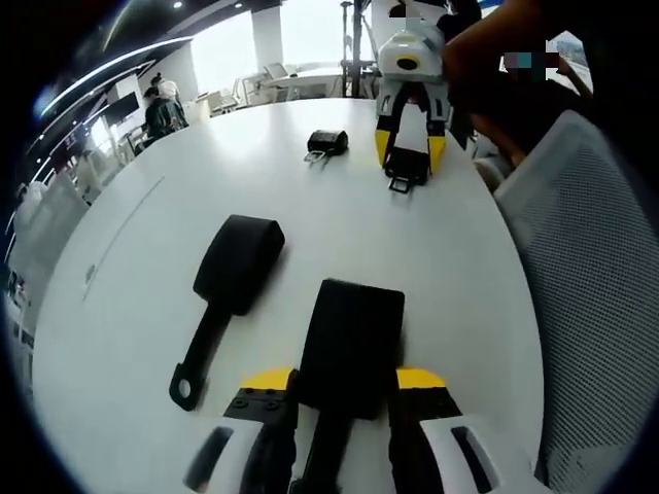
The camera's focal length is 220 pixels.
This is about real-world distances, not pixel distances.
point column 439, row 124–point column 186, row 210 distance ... 33 cm
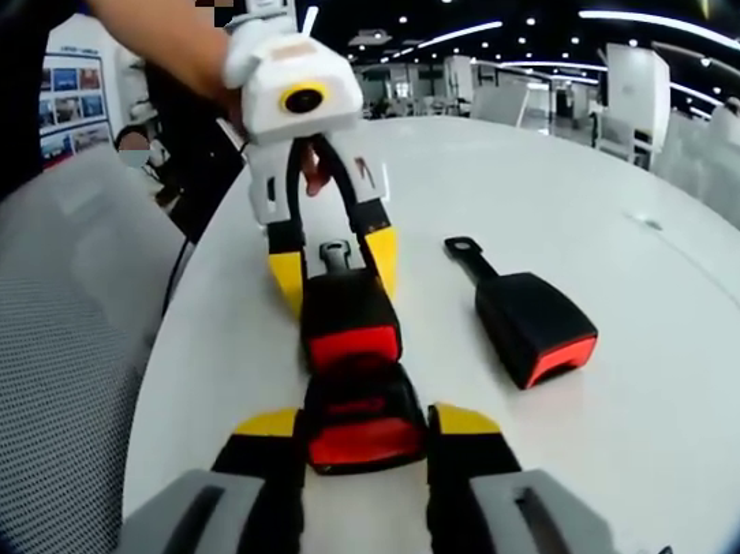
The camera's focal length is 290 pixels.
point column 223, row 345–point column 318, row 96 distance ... 17 cm
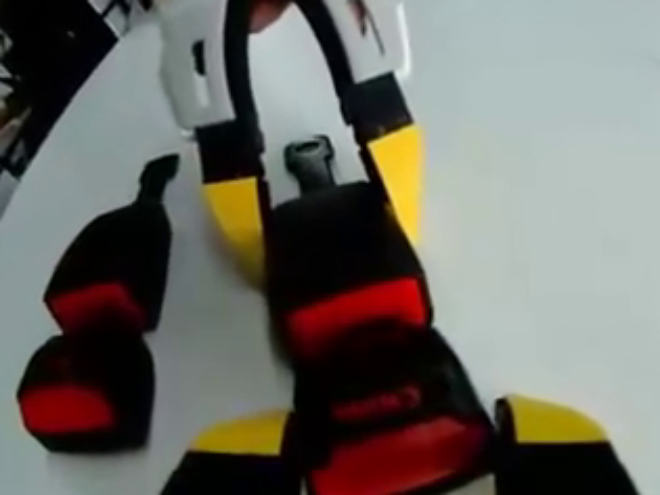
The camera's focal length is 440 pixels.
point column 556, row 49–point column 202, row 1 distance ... 32 cm
